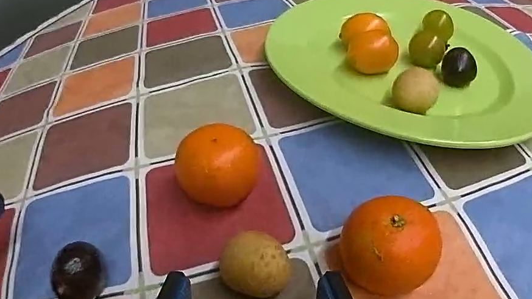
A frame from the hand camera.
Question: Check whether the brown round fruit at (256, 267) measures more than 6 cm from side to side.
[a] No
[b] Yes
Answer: [a]

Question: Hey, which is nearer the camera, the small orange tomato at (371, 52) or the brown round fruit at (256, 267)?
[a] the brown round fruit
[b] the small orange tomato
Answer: [a]

